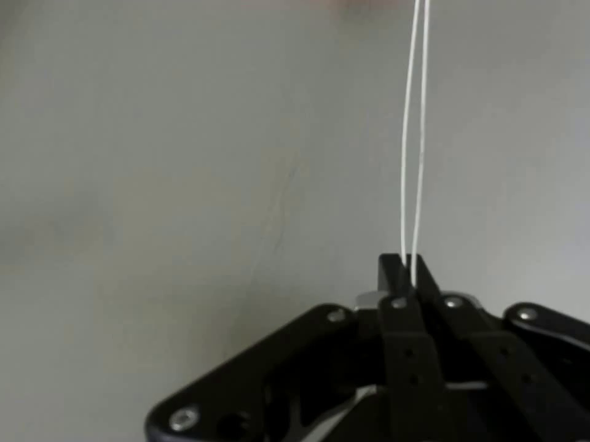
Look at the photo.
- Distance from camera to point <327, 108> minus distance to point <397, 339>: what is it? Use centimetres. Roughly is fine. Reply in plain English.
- by 40 cm
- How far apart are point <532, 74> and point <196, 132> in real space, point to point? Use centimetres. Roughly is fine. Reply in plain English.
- I'd say 34 cm.
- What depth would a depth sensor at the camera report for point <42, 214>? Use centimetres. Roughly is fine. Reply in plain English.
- Somewhere near 24 cm.
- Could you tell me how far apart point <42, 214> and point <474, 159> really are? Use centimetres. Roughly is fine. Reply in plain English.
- My estimate is 37 cm.
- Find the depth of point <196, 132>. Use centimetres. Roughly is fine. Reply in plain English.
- 34 cm from the camera.
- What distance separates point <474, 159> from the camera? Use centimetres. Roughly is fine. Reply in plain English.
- I'd estimate 44 cm.
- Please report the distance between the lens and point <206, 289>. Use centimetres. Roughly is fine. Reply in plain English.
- I'd estimate 40 cm.
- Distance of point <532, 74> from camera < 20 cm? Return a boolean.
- false
